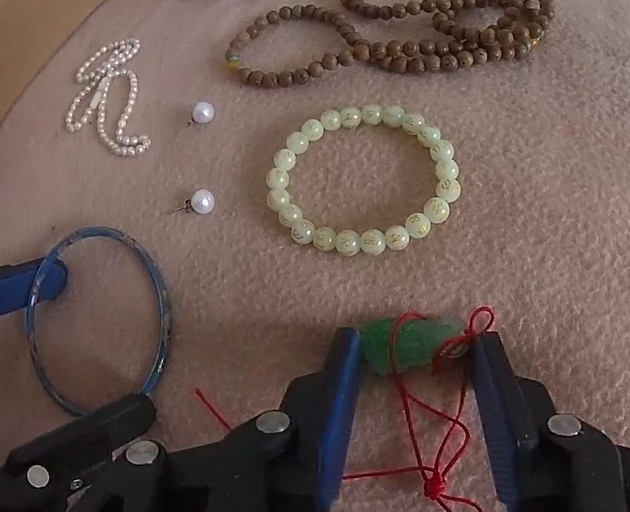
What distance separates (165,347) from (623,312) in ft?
0.477

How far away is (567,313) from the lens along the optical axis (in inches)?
4.43

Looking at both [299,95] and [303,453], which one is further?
[299,95]

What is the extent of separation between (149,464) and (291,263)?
0.263ft

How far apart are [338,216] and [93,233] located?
4.00 inches

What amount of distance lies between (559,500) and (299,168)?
0.419ft

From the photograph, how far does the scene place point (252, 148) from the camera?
6.33 inches

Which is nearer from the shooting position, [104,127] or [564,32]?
[564,32]

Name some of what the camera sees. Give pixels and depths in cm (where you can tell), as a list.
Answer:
- red cord (432, 483)
- white pearl necklace (106, 97)
- pale green bead bracelet (294, 148)
- green jade pendant (407, 339): 11.9 cm
- long brown bead strand (342, 41)

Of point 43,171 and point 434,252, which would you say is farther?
point 43,171

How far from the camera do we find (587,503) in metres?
0.052

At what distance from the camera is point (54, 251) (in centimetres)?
16.5

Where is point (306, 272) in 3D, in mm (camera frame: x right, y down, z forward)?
(-3, 5, 137)

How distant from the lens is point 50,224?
0.174m

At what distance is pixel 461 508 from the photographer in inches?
3.95

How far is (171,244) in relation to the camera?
153mm

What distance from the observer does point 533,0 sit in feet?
0.515

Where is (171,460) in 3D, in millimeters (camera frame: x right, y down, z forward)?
(-31, 41, 80)
